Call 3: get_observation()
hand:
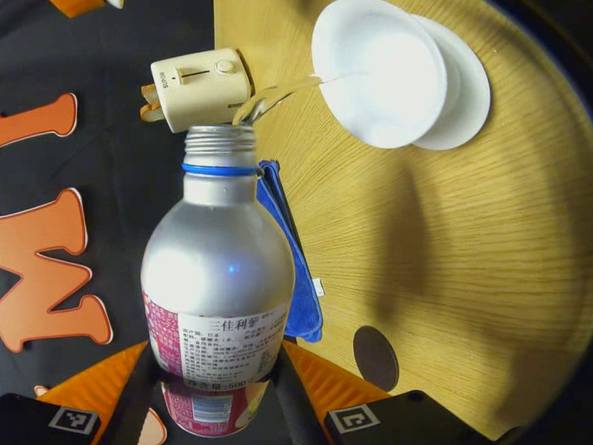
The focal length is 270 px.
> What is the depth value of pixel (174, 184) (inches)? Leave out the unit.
19.6
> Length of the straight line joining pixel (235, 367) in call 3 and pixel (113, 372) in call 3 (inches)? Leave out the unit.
2.2
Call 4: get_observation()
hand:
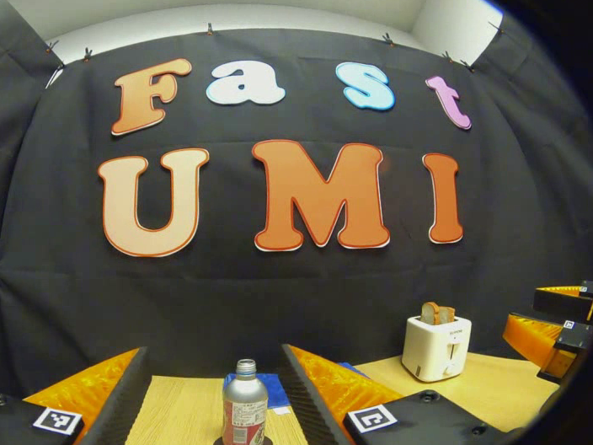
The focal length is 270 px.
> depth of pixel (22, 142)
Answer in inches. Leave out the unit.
20.8
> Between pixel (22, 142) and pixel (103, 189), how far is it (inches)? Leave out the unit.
17.1
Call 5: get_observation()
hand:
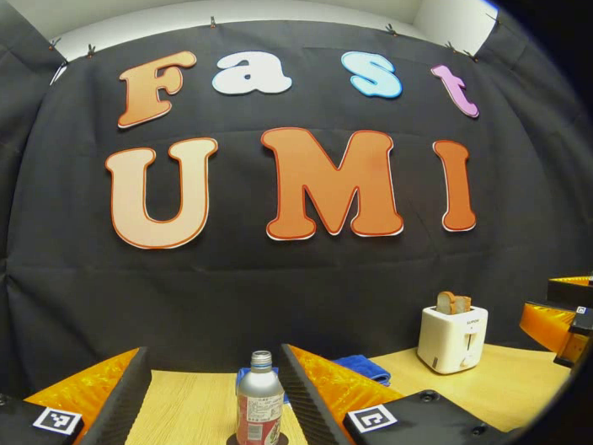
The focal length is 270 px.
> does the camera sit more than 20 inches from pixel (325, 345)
Yes.
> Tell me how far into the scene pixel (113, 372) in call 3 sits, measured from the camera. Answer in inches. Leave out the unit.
3.2
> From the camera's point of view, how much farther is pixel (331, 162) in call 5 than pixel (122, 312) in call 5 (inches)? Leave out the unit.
7.0
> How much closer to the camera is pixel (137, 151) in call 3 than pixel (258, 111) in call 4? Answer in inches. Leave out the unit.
13.4
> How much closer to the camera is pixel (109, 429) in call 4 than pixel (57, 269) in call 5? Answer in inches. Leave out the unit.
18.1
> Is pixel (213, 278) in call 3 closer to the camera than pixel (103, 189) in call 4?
Yes.
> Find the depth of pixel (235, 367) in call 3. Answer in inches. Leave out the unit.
3.6
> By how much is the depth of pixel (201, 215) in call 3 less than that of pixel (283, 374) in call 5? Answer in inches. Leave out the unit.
1.9
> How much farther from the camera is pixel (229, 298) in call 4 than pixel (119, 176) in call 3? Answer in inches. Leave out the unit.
8.2
